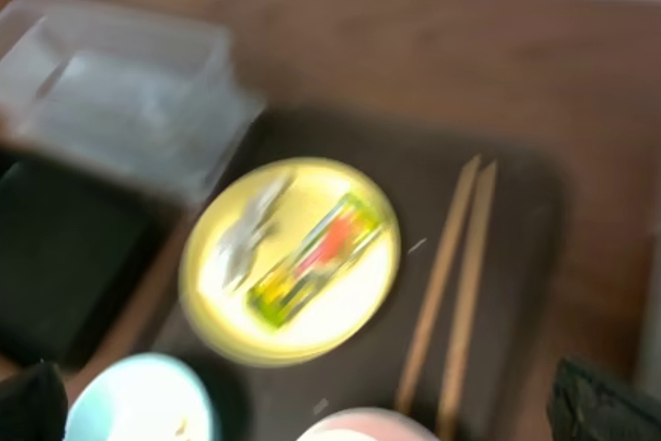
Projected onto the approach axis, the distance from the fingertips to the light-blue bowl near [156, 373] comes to 22.6 cm.
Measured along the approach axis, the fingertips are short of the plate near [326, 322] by 25.8 cm.
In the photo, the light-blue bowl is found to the left of the gripper.
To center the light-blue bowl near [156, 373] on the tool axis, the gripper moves 11.2 cm to the left and 19.4 cm down.
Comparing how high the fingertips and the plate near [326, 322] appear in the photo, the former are lower.
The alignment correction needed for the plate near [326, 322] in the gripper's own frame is 2.2 cm to the right and 16.8 cm down.
